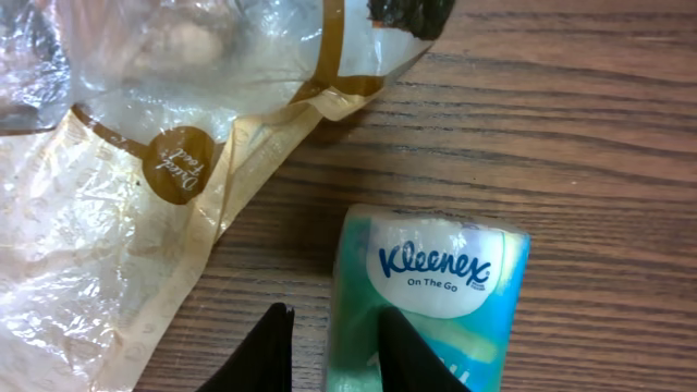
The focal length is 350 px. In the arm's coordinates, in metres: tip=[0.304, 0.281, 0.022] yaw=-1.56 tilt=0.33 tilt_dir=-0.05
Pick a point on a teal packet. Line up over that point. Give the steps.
Teal packet: at (431, 262)
Going straight down, the gripper lands at: (344, 323)
Error right in the image: about 0.021 m
Error up in the image: about 0.019 m
Image right, in the arm's axes = (cos(yaw), sin(yaw)) = (cos(-1.56), sin(-1.56)) = (0.011, -1.000)
Image up, in the arm's axes = (-sin(yaw), cos(yaw)) = (1.000, 0.011)
Move = error right * image right + error up * image up = 0.021 * (0.011, -1.000) + 0.019 * (1.000, 0.011) = (0.019, -0.021) m
Target = tip + move = (0.304, 0.281) + (0.019, -0.021) = (0.323, 0.260) m
Length of the move = sqrt(0.019^2 + (-0.021)^2) = 0.028 m
Lined up before the move (within 0.02 m)? 0.028 >= 0.02, so no
